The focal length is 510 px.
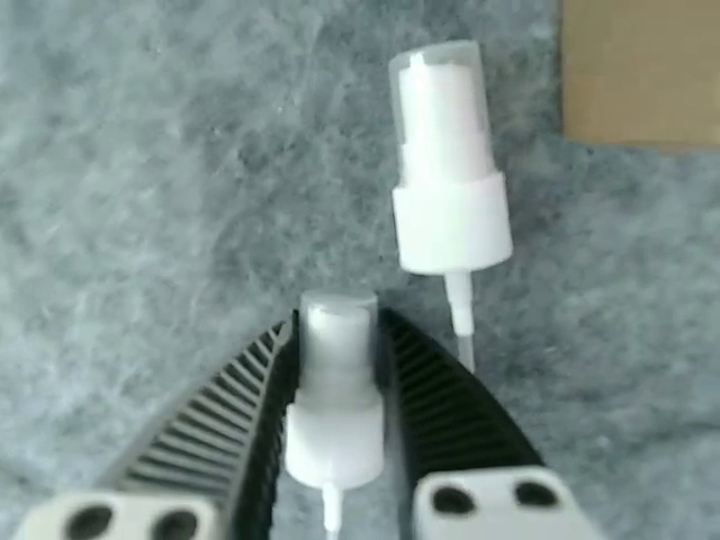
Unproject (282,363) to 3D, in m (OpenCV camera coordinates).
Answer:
(-0.016, 0.019, 0.110)

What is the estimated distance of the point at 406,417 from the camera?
0.312ft

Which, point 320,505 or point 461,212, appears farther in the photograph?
point 320,505

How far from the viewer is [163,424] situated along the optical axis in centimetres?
9.2

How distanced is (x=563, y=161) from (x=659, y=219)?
2.5cm

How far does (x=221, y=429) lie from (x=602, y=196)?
0.092 m

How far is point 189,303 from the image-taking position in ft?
0.395

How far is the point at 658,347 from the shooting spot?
118mm

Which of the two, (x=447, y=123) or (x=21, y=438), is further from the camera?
(x=21, y=438)

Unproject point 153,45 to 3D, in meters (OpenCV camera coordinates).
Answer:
(-0.043, -0.048, 0.107)

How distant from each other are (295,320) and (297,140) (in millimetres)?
42

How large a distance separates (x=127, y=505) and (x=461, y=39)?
10.2 cm

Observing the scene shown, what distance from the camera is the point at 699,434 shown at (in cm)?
12.3

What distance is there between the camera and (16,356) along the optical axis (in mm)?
126

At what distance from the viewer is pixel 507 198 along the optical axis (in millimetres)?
112

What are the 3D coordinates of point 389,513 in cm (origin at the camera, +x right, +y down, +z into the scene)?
(0.9, 6.6, 14.1)

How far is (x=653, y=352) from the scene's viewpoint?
0.389 ft

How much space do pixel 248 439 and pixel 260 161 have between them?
0.058m

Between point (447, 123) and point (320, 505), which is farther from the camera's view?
point (320, 505)

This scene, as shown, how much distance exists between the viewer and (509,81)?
106 millimetres

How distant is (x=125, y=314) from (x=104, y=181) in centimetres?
3.2
